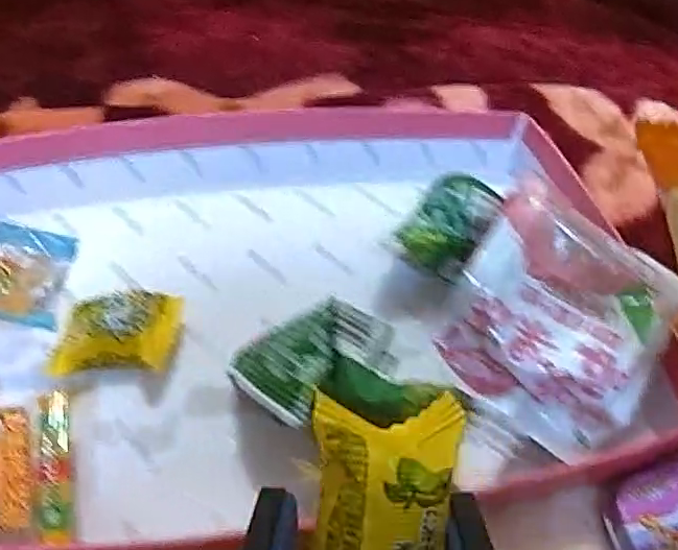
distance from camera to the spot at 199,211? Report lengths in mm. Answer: 266 mm from the camera.
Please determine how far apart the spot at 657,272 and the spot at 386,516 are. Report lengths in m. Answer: It comes to 0.130 m.
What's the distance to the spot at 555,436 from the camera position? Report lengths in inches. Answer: About 7.3 in.
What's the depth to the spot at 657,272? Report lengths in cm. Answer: 18.4 cm.
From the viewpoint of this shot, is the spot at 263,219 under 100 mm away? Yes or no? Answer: No.
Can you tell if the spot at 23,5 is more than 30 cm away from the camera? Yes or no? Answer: Yes.
